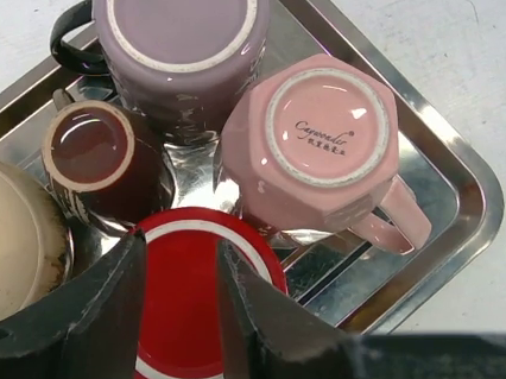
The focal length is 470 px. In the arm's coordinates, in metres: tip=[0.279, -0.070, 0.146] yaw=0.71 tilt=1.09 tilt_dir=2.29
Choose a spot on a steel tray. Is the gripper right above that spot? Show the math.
Steel tray: at (456, 182)
Going straight down, the gripper lands at: (184, 256)
Gap right in the picture ~ 0.159 m
Gap up in the picture ~ 0.051 m
Picture right, in the arm's axes = (cos(yaw), sin(yaw)) = (cos(0.71), sin(0.71)) = (0.758, 0.652)
Picture up, in the arm's axes = (-sin(yaw), cos(yaw)) = (-0.652, 0.758)
Move = gap right * picture right + gap up * picture up = 0.159 * (0.758, 0.652) + 0.051 * (-0.652, 0.758) = (0.087, 0.142) m
Target = tip + move = (0.279, -0.070) + (0.087, 0.142) = (0.366, 0.072) m
Distance to move = sqrt(0.087**2 + 0.142**2) = 0.167 m
Lined up (within 0.02 m)? 0.167 >= 0.02, so no
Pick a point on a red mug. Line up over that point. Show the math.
Red mug: at (178, 313)
Going straight down, the gripper lands at: (184, 256)
Gap right in the picture ~ -0.003 m
Gap up in the picture ~ -0.023 m
Picture right, in the arm's axes = (cos(yaw), sin(yaw)) = (cos(0.71), sin(0.71)) = (0.758, 0.652)
Picture up, in the arm's axes = (-sin(yaw), cos(yaw)) = (-0.652, 0.758)
Move = gap right * picture right + gap up * picture up = -0.003 * (0.758, 0.652) + (-0.023) * (-0.652, 0.758) = (0.013, -0.019) m
Target = tip + move = (0.279, -0.070) + (0.013, -0.019) = (0.292, -0.089) m
Distance to move = sqrt(0.013**2 + (-0.019)**2) = 0.023 m
Lined up to begin with (within 0.02 m)? 0.023 >= 0.02, so no
